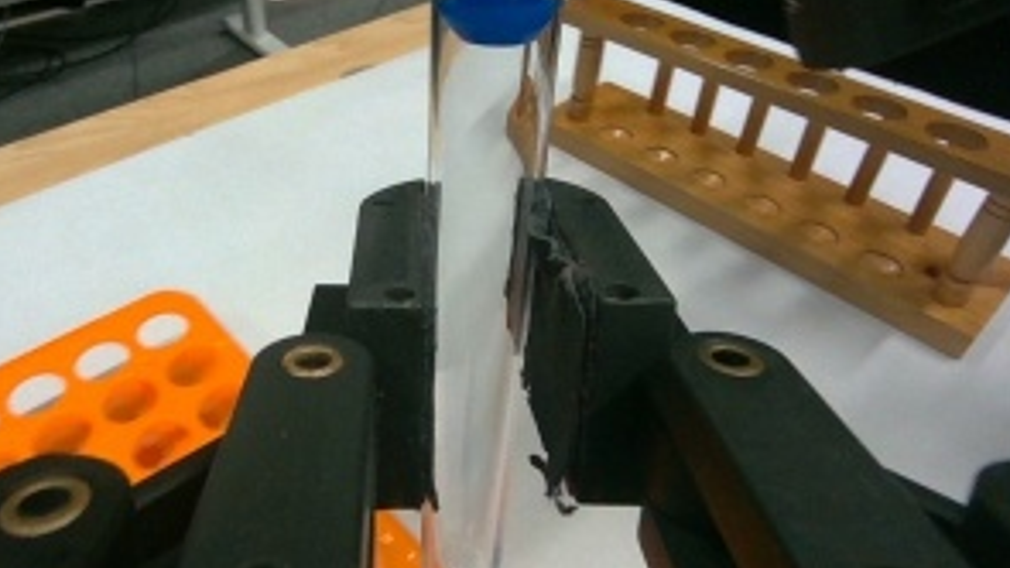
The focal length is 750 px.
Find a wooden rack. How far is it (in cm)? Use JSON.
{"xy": [929, 278], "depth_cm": 33.4}
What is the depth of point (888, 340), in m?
0.324
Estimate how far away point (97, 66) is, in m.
1.868
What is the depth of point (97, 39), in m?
1.980
